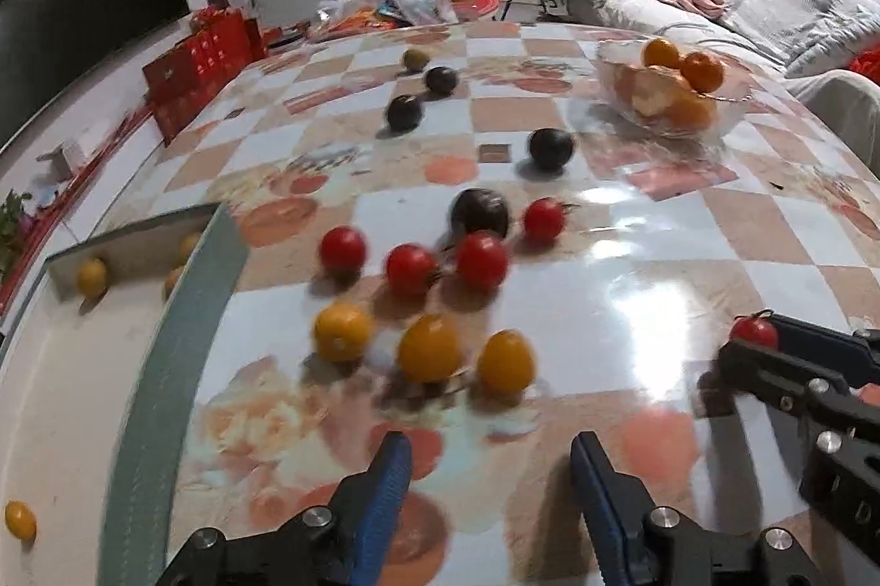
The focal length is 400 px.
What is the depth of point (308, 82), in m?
0.324
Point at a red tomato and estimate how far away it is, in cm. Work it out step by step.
Pixel: (483, 263)
Edges: (460, 243), (505, 277)
Apparent size = sqrt((505 - 460)^2 + (277 - 243)^2) = 56 px
Real size ≈ 2.1 cm
Distance from the camera = focal length * real size / apparent size = 400 * 2.1 / 56 = 15.0 cm
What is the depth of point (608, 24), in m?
1.365
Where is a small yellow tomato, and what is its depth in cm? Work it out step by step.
Pixel: (505, 361)
Edges: (506, 330), (506, 395)
Apparent size = 395 - 330 = 65 px
Real size ≈ 2.1 cm
Distance from the camera = focal length * real size / apparent size = 400 * 2.1 / 65 = 12.9 cm
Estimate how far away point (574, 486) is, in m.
0.118
